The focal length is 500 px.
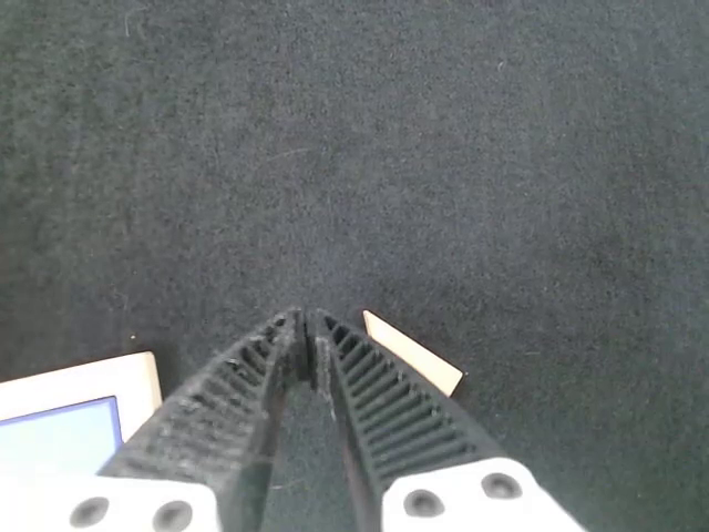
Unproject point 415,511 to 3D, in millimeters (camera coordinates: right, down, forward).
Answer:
(10, 37, 74)

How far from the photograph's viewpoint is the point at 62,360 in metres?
0.151

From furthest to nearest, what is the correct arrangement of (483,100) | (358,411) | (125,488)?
(483,100)
(358,411)
(125,488)

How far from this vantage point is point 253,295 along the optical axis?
0.515ft

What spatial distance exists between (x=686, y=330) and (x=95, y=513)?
17.1cm

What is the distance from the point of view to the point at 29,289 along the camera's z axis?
15.3 cm

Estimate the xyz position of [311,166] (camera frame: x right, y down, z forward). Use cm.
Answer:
(-1.2, -3.0, 16.4)

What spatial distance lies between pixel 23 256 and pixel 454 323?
135 millimetres

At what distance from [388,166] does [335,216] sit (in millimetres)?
24

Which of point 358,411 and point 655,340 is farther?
point 655,340

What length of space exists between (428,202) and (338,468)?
8.7 cm

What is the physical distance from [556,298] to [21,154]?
17.6 cm

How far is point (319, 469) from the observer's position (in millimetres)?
151

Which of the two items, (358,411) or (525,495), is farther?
(358,411)

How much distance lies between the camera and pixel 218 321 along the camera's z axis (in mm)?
155

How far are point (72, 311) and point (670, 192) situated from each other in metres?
0.196

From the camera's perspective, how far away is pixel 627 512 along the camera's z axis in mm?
153

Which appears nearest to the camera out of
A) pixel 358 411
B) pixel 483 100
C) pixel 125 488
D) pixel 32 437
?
pixel 125 488

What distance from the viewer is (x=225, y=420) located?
3.58 inches

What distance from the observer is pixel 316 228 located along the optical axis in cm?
16.1

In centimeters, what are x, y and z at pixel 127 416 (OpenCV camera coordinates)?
(-6.3, 4.5, 14.5)

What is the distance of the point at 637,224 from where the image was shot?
167 mm
